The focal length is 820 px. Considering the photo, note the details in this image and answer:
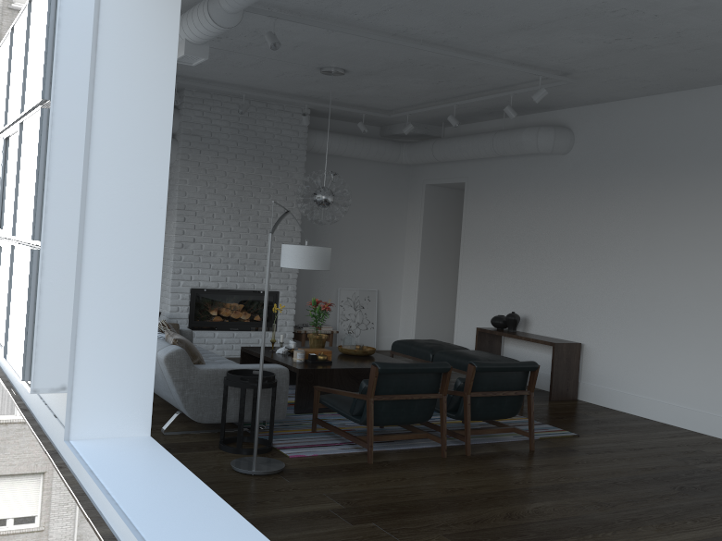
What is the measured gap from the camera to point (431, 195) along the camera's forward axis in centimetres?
1179

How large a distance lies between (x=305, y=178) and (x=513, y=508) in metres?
4.18

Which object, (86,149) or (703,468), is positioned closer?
(86,149)

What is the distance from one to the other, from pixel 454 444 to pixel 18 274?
949 centimetres

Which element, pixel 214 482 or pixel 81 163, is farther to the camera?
pixel 214 482

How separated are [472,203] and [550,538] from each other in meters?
6.72

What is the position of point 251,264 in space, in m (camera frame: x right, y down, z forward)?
(-1.37, -0.07, 10.29)

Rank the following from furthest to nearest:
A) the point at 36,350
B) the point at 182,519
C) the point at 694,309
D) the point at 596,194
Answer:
the point at 596,194
the point at 694,309
the point at 36,350
the point at 182,519

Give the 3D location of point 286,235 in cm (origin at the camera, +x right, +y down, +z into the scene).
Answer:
(-95, -45, 1049)

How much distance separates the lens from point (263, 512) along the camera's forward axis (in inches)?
179

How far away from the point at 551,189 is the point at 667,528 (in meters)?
5.30

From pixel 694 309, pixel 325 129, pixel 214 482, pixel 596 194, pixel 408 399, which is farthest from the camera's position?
pixel 325 129

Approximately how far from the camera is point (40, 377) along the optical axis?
14.8ft

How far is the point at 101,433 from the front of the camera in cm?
355

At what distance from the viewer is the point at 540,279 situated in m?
9.54

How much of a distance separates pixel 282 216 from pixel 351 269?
6048mm

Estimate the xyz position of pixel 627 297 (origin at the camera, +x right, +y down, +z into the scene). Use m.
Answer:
(2.73, 0.27, 8.40)

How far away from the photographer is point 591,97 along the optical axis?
8549 mm

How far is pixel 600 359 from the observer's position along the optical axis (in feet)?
28.5

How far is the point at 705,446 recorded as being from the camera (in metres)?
7.02

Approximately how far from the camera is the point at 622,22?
19.0 ft

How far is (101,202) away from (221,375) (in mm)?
2728

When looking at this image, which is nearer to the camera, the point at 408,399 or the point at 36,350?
the point at 36,350
